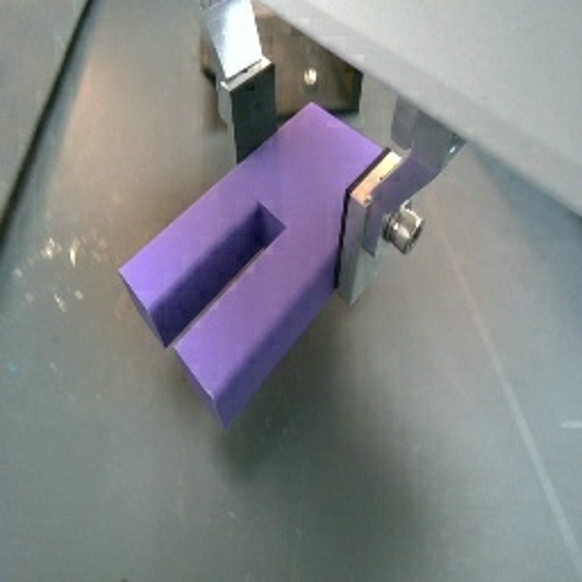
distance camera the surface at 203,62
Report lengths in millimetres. The depth is 221 mm.
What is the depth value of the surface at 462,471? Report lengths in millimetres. Looks like 138 mm.
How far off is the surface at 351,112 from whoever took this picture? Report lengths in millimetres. Roughly 253 mm from the viewpoint.
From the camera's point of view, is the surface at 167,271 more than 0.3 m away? no
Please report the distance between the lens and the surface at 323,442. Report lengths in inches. Somewhere near 5.7 in.
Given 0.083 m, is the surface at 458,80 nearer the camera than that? yes
